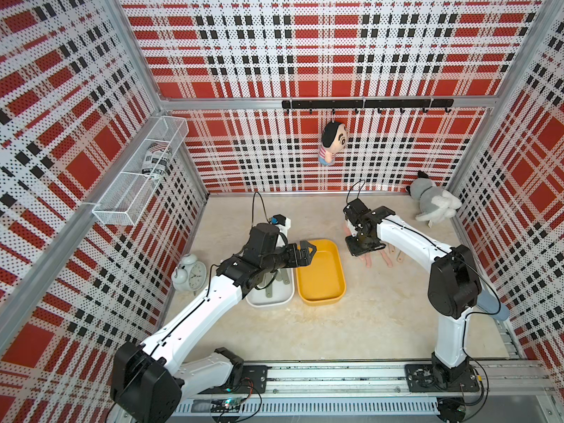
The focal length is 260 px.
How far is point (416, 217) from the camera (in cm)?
107.7
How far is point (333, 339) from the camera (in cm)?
82.5
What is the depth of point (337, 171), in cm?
121.7
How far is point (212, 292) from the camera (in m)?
0.503
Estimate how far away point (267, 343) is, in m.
0.826
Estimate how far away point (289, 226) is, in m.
0.727
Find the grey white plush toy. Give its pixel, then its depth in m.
(437, 204), 1.039 m
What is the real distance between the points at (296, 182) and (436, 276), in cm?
87.4
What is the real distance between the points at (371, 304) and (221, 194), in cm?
87.1
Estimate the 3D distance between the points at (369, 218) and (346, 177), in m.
0.606
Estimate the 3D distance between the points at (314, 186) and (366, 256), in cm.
45.2
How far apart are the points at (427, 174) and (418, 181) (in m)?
0.054
